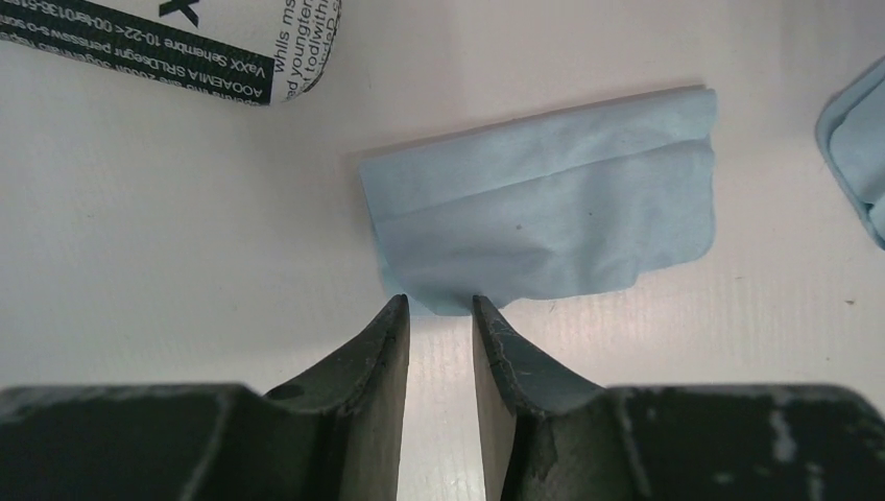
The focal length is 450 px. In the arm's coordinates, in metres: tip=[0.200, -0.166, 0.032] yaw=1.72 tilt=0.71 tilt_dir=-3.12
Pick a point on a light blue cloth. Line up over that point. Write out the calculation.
Light blue cloth: at (539, 208)
Where the gripper would land: (433, 287)
Error right in the image ~ 0.041 m
Error up in the image ~ 0.030 m
Image right, in the arm's axes = (cos(yaw), sin(yaw)) = (cos(1.72), sin(1.72)) = (-0.149, 0.989)
Image up, in the arm's axes = (-sin(yaw), cos(yaw)) = (-0.989, -0.149)
Move = error right * image right + error up * image up = 0.041 * (-0.149, 0.989) + 0.030 * (-0.989, -0.149) = (-0.036, 0.036) m
Target = tip + move = (0.200, -0.166) + (-0.036, 0.036) = (0.164, -0.130) m
Length of the move = sqrt((-0.036)**2 + 0.036**2) = 0.051 m
Lined up already (within 0.02 m)? 0.051 >= 0.02, so no
